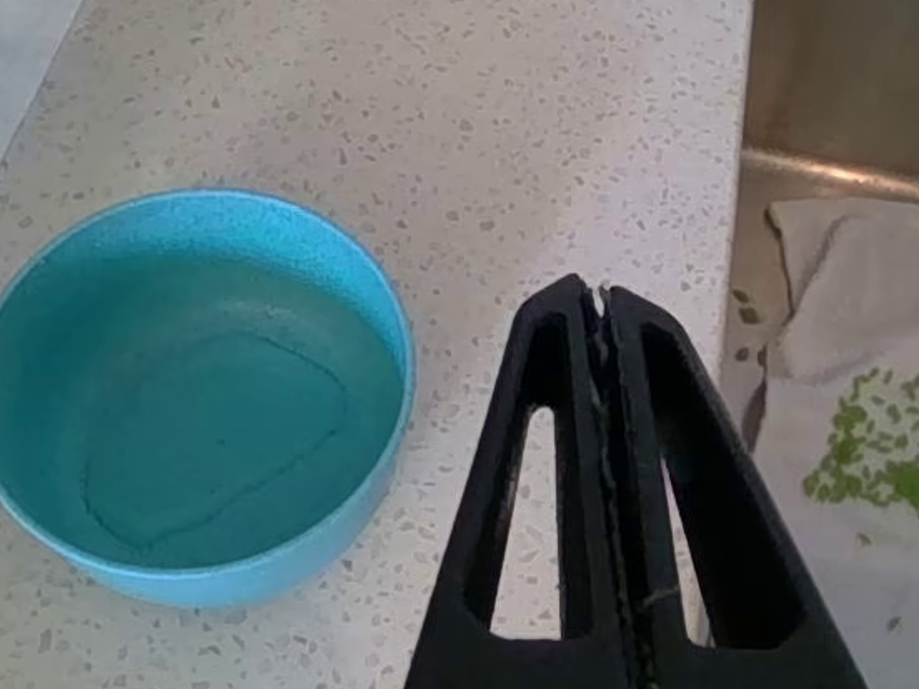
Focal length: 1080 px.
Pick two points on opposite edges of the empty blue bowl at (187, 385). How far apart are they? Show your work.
True size ≈ 11.1 cm
Endpoints: (10, 284), (381, 496)
Size in the image = √((381 − 10)² + (496 − 284)²) = 427 px
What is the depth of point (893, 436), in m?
0.566
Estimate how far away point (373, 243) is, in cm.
35.4
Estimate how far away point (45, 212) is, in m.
0.352
